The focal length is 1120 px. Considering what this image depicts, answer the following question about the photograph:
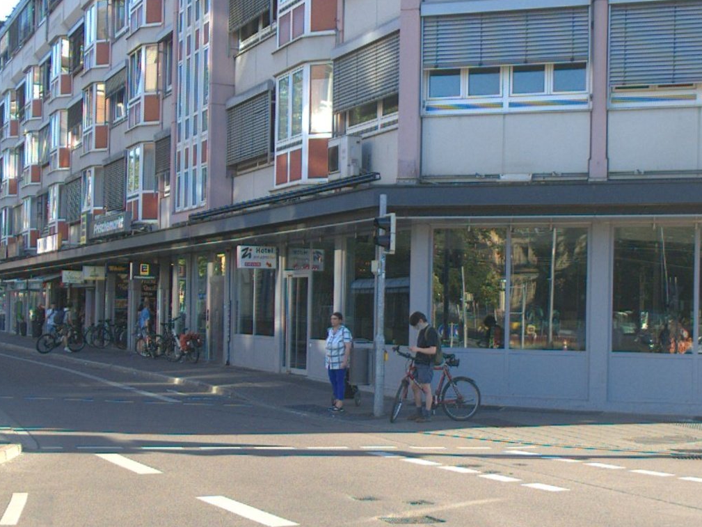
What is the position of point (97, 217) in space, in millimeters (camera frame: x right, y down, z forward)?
(-8665, -1486, 38469)

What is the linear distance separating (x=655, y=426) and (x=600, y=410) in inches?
82.2

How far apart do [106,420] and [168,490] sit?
21.2ft

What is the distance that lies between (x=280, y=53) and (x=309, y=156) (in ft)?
9.00

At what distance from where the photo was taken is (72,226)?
47.8 meters

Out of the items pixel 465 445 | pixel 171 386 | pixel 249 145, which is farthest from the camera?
pixel 249 145

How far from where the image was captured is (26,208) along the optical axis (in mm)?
55507

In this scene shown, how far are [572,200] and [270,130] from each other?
9.98 meters

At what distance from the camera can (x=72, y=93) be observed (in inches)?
1901

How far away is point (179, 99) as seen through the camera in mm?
32369

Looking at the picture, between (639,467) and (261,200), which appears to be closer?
(639,467)

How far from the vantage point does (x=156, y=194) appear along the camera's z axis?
35.9 meters

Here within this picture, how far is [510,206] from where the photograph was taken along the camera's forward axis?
19.5m

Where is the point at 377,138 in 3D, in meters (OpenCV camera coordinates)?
(0.52, -2.33, 22.17)

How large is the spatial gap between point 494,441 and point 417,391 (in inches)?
123

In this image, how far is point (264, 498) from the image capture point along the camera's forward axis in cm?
944

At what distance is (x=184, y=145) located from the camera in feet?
104

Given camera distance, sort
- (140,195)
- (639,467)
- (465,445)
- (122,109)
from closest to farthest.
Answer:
(639,467)
(465,445)
(140,195)
(122,109)

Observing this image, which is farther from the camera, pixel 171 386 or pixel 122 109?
pixel 122 109

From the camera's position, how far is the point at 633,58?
18.9 metres

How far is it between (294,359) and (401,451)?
1309 cm

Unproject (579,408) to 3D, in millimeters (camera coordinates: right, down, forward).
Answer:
(3865, 2347, 18974)

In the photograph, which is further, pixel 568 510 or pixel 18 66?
pixel 18 66
